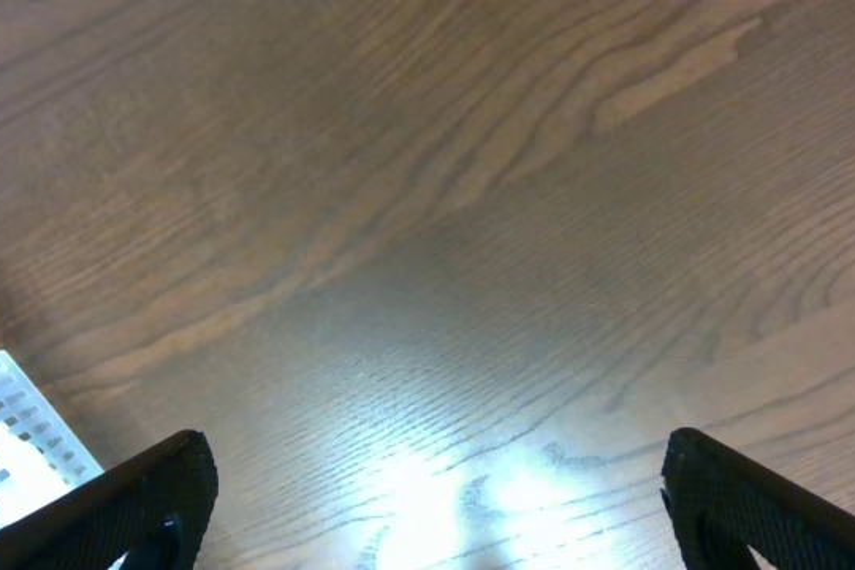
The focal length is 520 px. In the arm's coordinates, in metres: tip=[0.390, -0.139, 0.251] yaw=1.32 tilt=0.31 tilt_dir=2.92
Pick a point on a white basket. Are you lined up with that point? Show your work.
White basket: at (10, 459)
Going straight down, the gripper lands at: (435, 286)
Error right in the image ~ -0.269 m
Error up in the image ~ -0.106 m
Image right, in the arm's axes = (cos(yaw), sin(yaw)) = (cos(1.32), sin(1.32)) = (0.248, 0.969)
Image up, in the arm's axes = (-sin(yaw), cos(yaw)) = (-0.969, 0.248)
Move = error right * image right + error up * image up = -0.269 * (0.248, 0.969) + (-0.106) * (-0.969, 0.248) = (0.036, -0.287) m
Goal = tip + move = (0.390, -0.139) + (0.036, -0.287) = (0.426, -0.426) m
Distance to move = sqrt(0.036**2 + (-0.287)**2) = 0.289 m
Lined up (within 0.02 m)? 0.289 >= 0.02, so no
